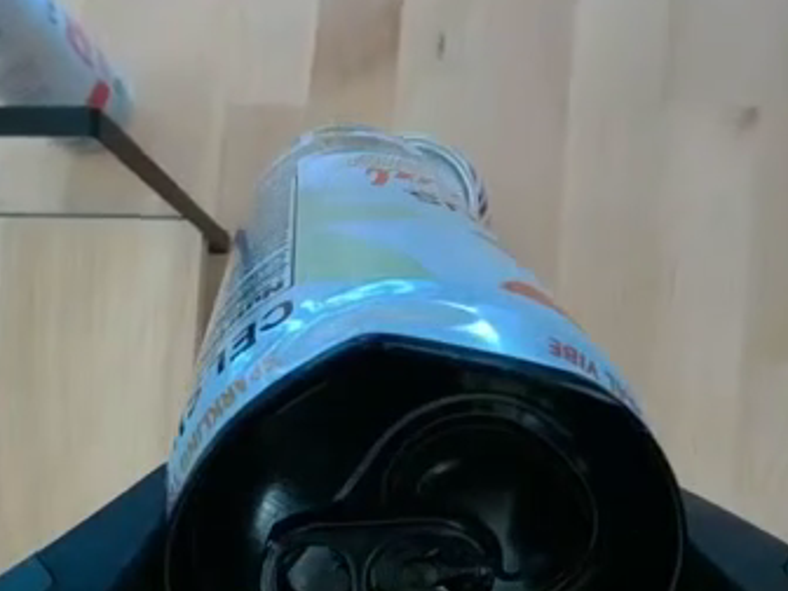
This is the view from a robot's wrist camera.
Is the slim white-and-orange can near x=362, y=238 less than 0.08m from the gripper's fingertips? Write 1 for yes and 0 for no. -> 1
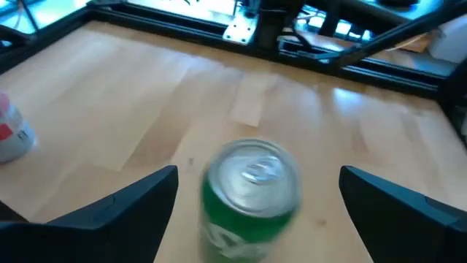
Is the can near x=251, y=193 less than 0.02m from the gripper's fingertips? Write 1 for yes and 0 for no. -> 0
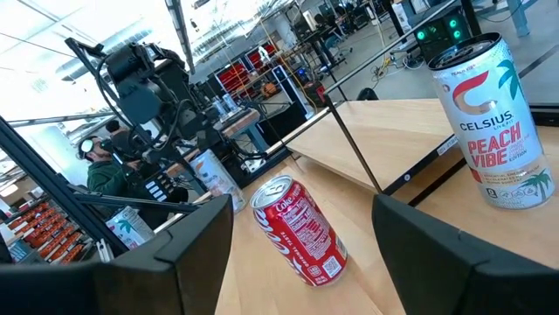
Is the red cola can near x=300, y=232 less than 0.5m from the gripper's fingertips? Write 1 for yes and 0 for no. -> 1
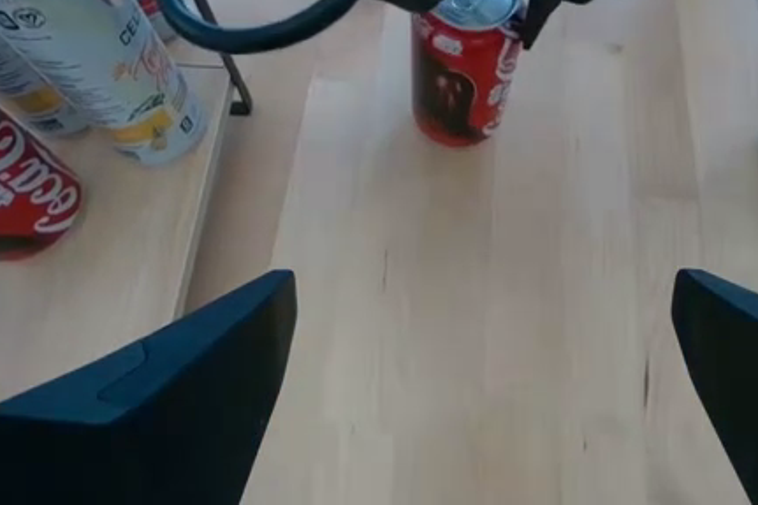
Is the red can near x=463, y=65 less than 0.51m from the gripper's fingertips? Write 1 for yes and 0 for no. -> 1
